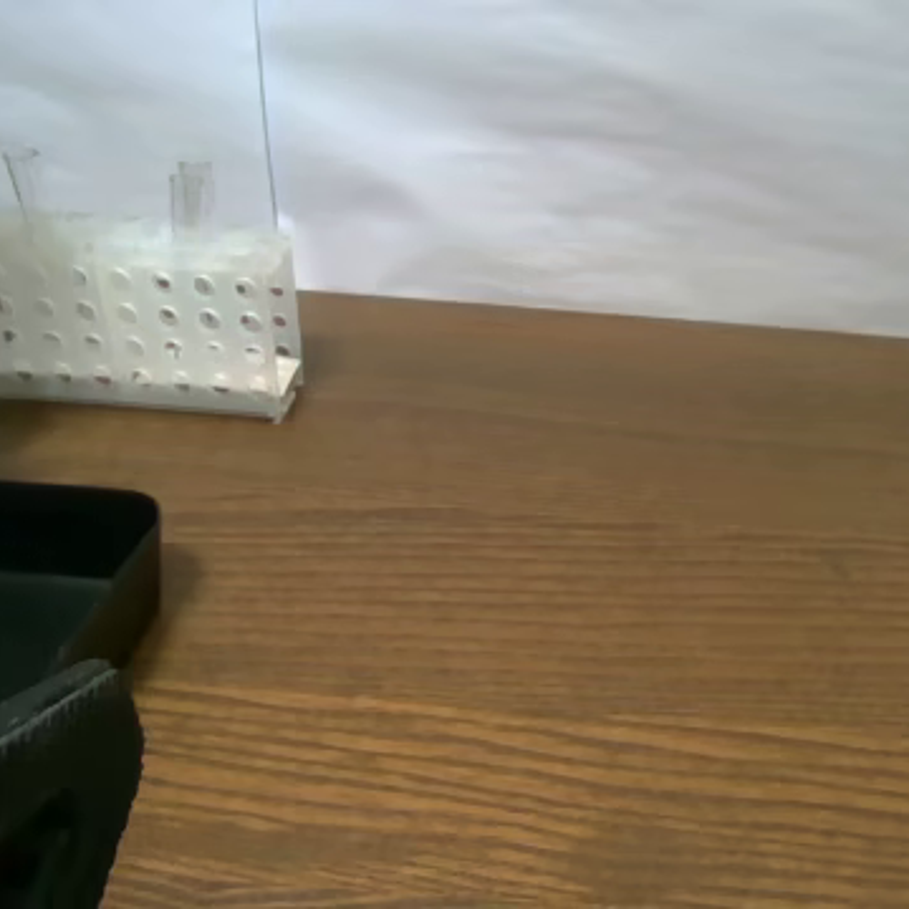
Input: How far is the translucent white rack seen at <130, 311> from the end effector fingertips (centimeters)? Return JSON.
Output: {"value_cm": 41.9}
Input: How far to go forward till I'm level with the black tray seen at <8, 569> (centimeters)? Return JSON.
Output: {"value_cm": 20.8}
Input: With respect to the gripper, is the black tray seen at <8, 569> located on the left or on the right? Return JSON.
Output: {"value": "left"}
